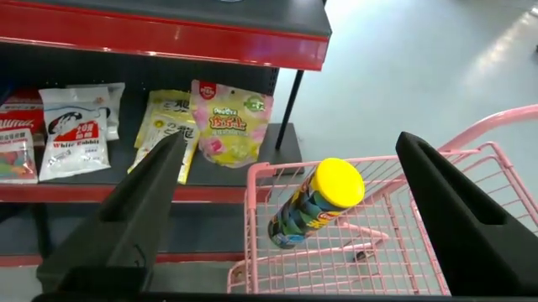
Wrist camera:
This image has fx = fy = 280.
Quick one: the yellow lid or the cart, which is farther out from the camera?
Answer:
the cart
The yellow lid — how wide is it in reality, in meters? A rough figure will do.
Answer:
approx. 0.07 m
